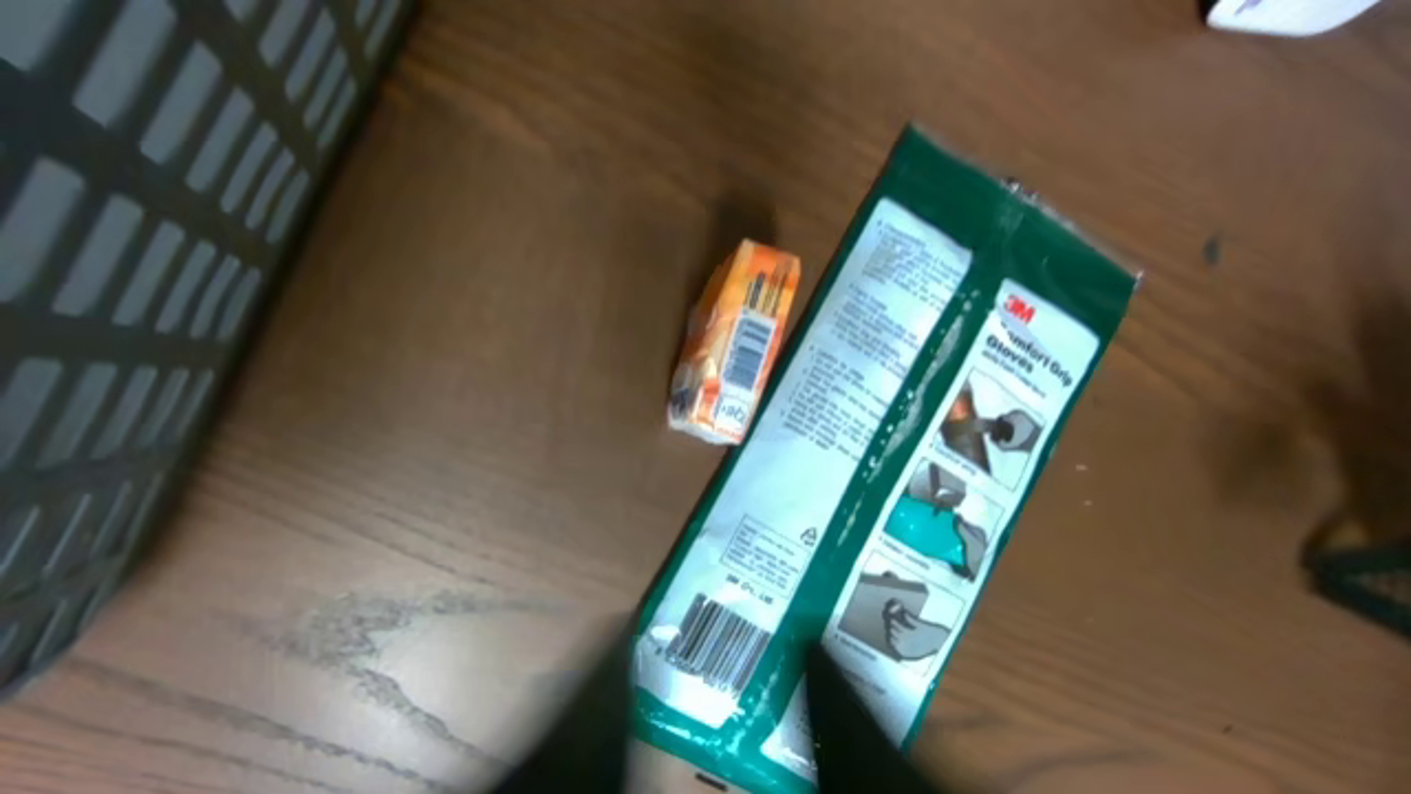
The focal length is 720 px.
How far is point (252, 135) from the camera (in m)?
0.190
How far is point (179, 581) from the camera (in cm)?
27.6
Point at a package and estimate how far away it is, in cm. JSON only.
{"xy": [746, 298], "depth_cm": 27.0}
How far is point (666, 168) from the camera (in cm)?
32.1
